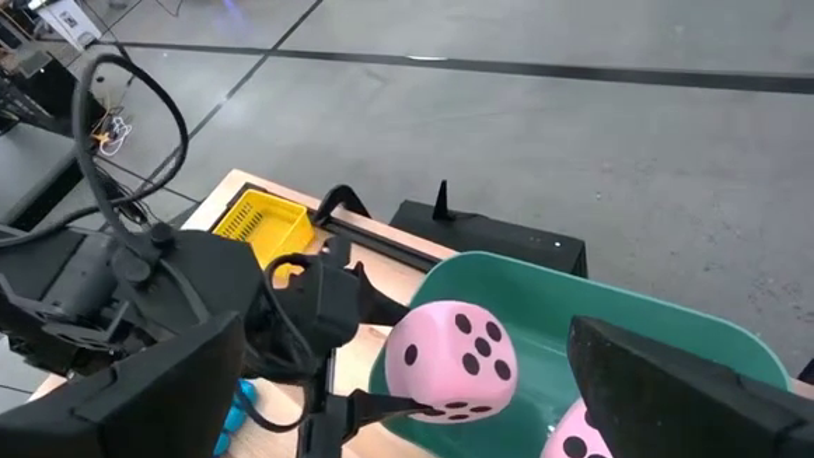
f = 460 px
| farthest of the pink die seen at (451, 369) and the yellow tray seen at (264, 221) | The yellow tray |
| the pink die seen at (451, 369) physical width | 11 cm |
